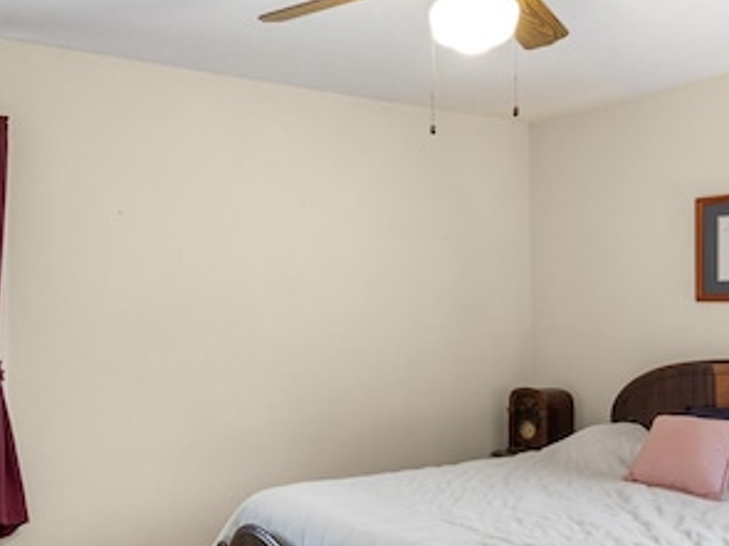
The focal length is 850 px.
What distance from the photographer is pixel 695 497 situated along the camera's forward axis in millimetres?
3115

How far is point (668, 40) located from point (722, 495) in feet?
5.69

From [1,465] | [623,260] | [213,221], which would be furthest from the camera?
[623,260]

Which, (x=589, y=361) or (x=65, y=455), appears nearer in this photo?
(x=65, y=455)

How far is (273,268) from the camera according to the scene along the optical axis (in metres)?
3.86

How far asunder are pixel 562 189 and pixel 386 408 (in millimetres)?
1555

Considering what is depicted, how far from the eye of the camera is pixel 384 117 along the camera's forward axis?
4.29m

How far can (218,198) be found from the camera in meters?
3.71

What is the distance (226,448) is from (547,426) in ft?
5.51

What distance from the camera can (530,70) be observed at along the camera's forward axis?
12.6 feet

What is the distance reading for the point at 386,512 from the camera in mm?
2694

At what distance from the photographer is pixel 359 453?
161 inches

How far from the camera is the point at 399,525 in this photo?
255cm

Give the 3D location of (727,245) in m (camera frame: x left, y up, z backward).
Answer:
(-1.59, 0.11, -3.94)

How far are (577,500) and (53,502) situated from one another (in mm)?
1986

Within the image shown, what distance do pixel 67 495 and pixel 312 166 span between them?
6.04 feet

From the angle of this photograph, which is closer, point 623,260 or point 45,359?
point 45,359

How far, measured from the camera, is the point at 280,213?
3.89 metres

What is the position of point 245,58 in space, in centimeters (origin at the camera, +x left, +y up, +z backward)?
(50, 88, -351)

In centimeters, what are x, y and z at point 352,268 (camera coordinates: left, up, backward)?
(7, 2, -413)

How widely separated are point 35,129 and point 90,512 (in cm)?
155

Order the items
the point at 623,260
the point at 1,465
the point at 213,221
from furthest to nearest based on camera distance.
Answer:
the point at 623,260, the point at 213,221, the point at 1,465

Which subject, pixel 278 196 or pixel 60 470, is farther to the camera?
pixel 278 196
